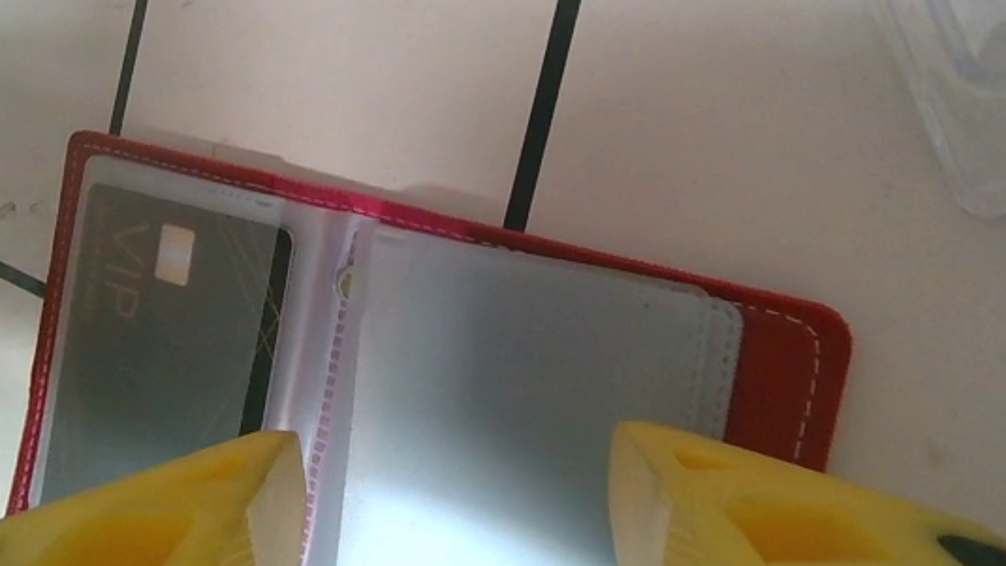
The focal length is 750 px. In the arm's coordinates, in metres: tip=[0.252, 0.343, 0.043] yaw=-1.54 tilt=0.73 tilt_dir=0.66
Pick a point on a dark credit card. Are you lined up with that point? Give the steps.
Dark credit card: at (177, 288)
Going straight down, the gripper lands at: (540, 421)
Gap right in the picture ≈ -0.073 m
Gap up in the picture ≈ 0.021 m
Picture right, in the arm's axes = (cos(yaw), sin(yaw)) = (cos(-1.54), sin(-1.54)) = (0.031, -1.000)
Picture up, in the arm's axes = (-sin(yaw), cos(yaw)) = (1.000, 0.031)
Move = gap right · picture right + gap up · picture up = -0.073 · (0.031, -1.000) + 0.021 · (1.000, 0.031) = (0.019, 0.074) m
Target = tip + move = (0.252, 0.343) + (0.019, 0.074) = (0.271, 0.417) m
Length of the move = √(0.019² + 0.074²) = 0.076 m
Lined up (within 0.02 m)? 0.076 ≥ 0.02, so no
